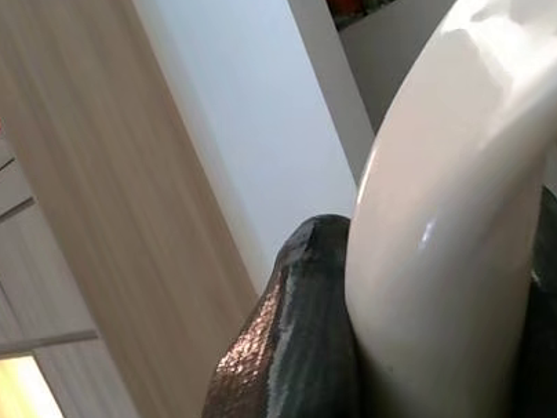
The 3D distance between the point at column 473, row 357 and the point at column 534, row 313 comes to 1.0 centimeters.
Relative to the camera, the point at column 385, row 300 sits at a depth of 5.9 centimeters.
The depth of the point at column 534, row 313 is 6.3 centimeters.
